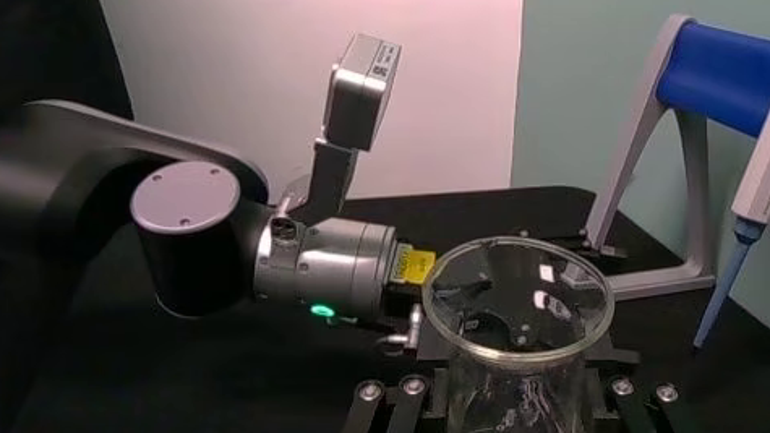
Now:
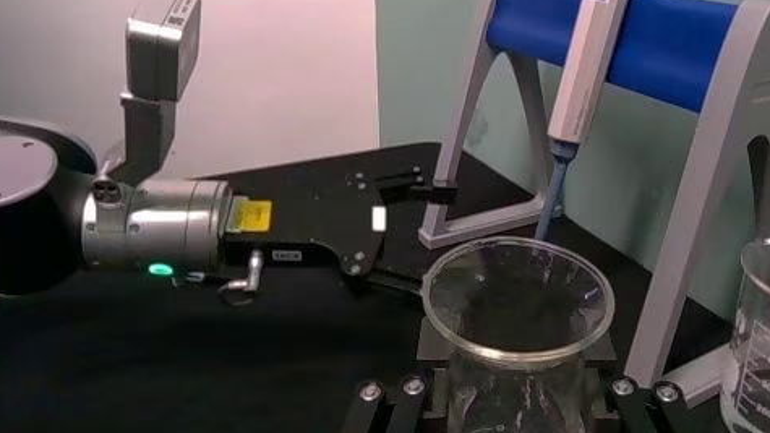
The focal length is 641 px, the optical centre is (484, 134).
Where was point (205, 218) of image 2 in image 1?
[372, 265]
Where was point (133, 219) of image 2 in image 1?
[304, 258]
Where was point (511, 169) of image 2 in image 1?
[660, 230]
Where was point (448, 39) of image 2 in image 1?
[598, 84]
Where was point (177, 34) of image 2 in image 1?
[381, 85]
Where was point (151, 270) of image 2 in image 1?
[313, 309]
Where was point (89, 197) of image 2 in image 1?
[266, 231]
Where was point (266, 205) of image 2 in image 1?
[430, 256]
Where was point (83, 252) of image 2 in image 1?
[254, 284]
